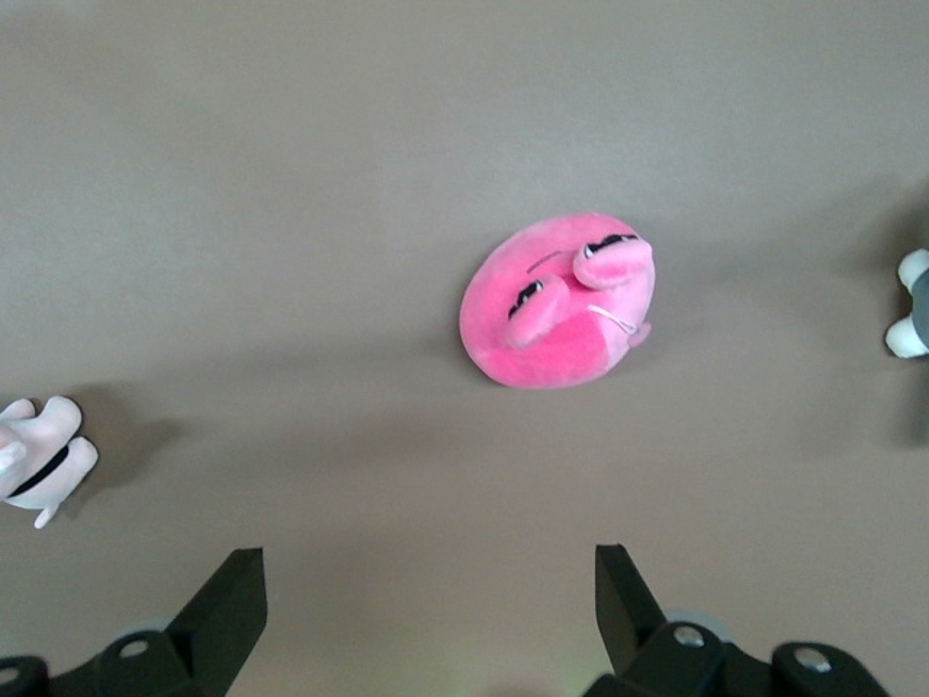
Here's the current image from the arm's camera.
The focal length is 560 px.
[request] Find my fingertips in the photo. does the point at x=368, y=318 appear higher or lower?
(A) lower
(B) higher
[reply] B
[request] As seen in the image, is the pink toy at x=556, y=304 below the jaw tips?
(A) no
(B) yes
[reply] A
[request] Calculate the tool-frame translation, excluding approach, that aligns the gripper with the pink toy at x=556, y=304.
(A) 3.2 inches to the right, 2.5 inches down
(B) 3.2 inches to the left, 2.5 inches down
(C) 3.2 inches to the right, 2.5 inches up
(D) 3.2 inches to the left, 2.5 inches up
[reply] C
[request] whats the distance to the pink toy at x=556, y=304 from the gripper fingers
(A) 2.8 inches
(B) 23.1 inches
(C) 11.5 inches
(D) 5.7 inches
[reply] C
